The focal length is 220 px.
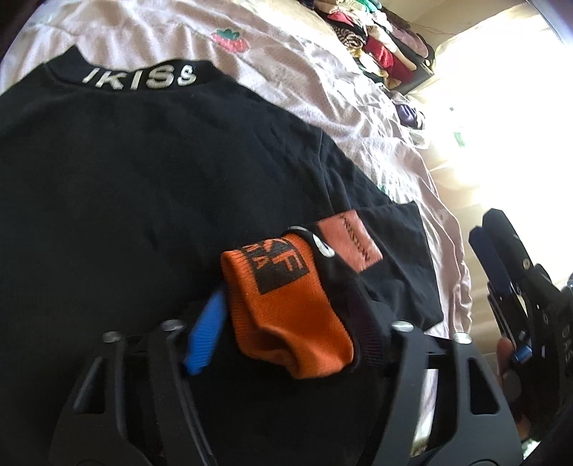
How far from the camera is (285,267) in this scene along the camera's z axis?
10.2 centimetres

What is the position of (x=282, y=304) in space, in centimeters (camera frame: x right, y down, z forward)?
(-0.2, 3.4, 9.5)

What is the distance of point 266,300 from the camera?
94 millimetres

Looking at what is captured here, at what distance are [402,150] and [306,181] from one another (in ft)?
0.92

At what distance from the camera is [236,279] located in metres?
0.10

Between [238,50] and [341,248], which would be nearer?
[341,248]

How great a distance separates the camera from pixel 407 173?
0.35m

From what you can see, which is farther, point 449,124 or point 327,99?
point 449,124

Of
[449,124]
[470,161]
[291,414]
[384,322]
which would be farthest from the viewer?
[449,124]

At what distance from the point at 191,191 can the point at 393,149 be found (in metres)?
0.33

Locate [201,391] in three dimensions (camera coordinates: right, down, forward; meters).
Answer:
(-0.044, 0.083, 0.084)

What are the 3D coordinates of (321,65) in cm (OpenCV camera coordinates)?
(6.7, -31.6, 33.8)

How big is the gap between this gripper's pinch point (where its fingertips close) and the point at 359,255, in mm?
63

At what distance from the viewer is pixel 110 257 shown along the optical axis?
79 millimetres

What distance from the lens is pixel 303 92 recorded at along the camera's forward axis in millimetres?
235

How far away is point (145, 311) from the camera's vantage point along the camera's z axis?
3.24 inches

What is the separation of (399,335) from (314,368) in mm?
38

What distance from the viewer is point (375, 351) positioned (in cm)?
6.4

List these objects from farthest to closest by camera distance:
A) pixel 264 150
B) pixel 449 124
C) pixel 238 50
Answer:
pixel 449 124 > pixel 238 50 > pixel 264 150

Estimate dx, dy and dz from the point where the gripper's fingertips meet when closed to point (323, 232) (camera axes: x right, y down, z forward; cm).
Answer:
(2.7, -3.2, 2.5)

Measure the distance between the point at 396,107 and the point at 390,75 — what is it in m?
0.38

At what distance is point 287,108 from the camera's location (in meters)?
0.21

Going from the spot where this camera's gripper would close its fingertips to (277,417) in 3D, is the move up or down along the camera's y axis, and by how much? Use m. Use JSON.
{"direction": "down", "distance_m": 0.077}

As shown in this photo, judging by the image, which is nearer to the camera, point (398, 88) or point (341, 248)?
point (341, 248)

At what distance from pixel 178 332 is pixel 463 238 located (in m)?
1.60

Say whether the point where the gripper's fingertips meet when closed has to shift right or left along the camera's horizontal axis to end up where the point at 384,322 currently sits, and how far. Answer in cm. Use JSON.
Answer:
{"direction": "right", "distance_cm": 3.7}

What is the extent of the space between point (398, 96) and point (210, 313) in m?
1.64
